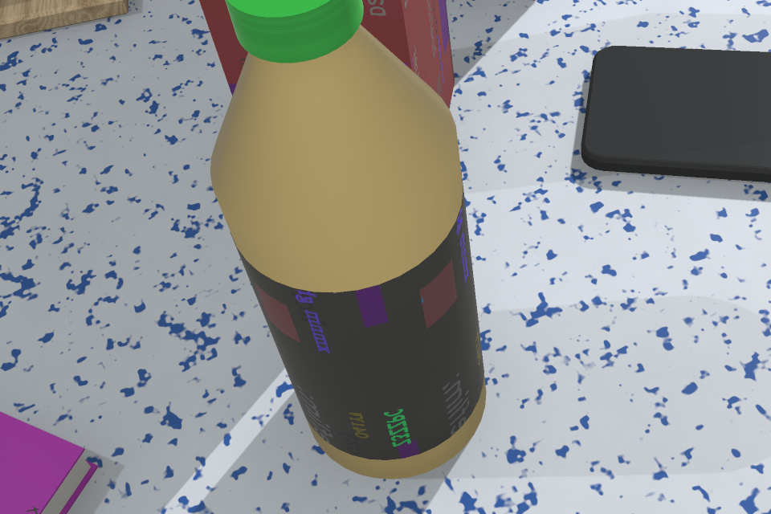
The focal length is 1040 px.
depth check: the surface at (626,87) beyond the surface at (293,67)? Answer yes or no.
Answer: Yes.
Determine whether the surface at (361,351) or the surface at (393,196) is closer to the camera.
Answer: The surface at (393,196).
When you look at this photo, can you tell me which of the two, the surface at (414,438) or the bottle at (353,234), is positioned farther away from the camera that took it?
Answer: The surface at (414,438).
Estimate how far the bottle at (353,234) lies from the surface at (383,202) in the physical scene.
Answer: 11 millimeters.
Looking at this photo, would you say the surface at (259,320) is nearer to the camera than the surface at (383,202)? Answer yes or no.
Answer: No.
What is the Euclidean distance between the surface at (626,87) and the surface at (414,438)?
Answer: 194 millimeters.
